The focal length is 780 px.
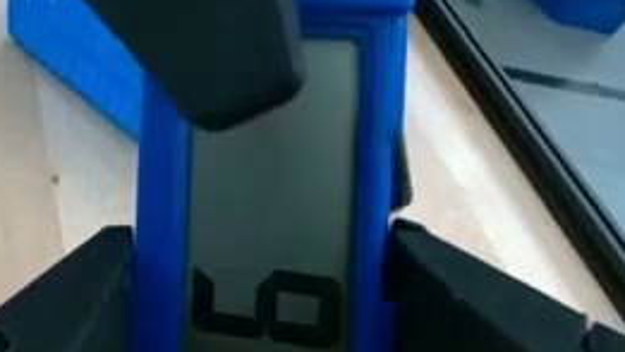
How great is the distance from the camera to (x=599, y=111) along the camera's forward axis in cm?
290.5

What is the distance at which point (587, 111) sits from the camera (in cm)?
285.9

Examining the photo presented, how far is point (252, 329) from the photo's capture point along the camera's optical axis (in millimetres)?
102

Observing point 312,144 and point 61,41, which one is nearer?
point 312,144

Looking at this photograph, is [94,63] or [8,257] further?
[94,63]

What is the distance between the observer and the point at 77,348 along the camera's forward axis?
0.227ft

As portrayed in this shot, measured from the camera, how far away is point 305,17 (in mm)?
96

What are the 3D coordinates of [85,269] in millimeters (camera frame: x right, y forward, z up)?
(-26, 86, -11)

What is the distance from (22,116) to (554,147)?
0.324 metres

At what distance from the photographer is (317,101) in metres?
0.100

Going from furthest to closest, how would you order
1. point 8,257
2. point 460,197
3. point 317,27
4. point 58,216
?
point 460,197 > point 58,216 > point 8,257 > point 317,27

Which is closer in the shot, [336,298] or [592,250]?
[336,298]

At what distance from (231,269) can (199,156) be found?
15 mm

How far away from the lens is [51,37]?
0.327m

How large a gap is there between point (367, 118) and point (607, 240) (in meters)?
0.388

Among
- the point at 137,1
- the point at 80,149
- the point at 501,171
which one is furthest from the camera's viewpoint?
the point at 501,171

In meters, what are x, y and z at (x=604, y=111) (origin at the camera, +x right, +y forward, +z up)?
(1.012, 2.927, 0.236)

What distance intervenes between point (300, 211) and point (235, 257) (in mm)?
10

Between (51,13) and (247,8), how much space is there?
276mm

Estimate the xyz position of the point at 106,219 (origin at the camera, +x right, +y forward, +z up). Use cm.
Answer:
(-8.3, 30.4, -1.7)

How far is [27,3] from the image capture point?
32.2 cm

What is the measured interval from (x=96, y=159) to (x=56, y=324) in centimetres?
26.2

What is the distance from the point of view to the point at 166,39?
0.069m
